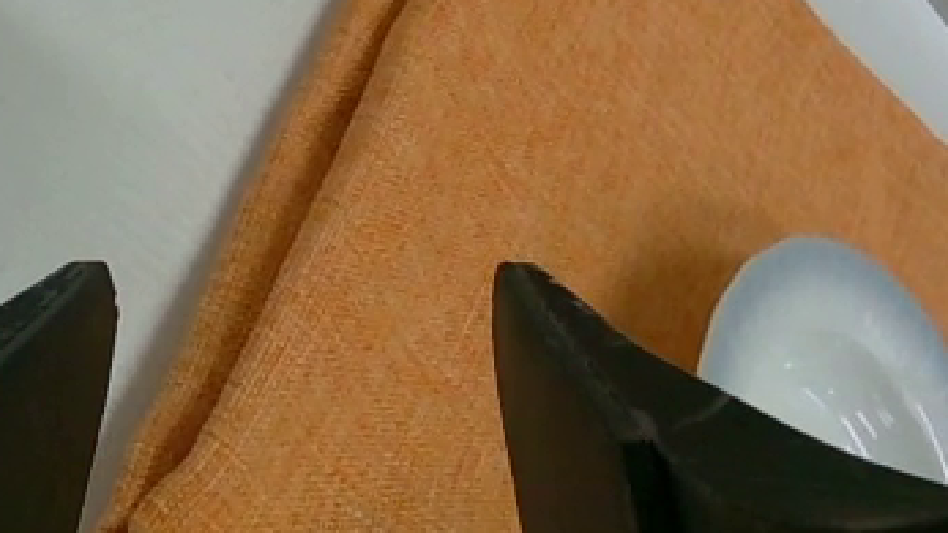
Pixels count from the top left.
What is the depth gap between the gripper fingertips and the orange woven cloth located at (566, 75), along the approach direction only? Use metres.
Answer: 0.165m ahead.
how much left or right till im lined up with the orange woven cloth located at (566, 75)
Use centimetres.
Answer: Something like 7.5cm to the right.
